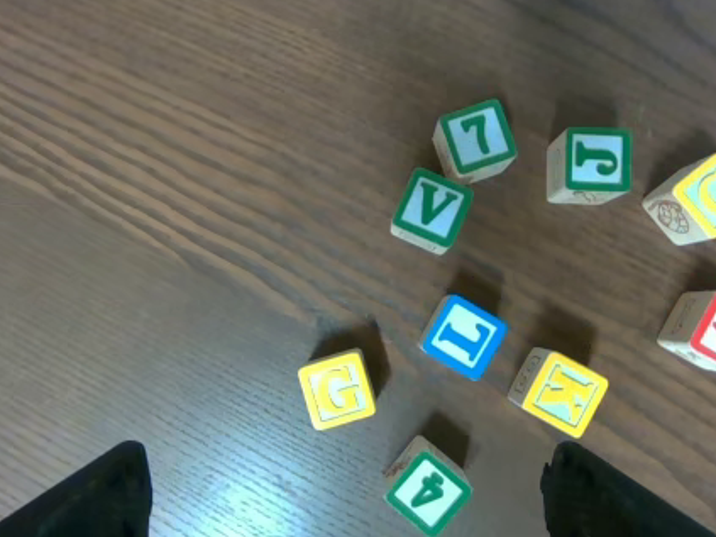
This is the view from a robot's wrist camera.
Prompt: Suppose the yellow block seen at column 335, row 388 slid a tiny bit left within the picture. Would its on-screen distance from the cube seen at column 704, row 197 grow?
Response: yes

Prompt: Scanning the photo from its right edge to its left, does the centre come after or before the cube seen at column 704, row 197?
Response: after

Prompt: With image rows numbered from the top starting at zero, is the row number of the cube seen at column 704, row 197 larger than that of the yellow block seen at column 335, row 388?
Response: no

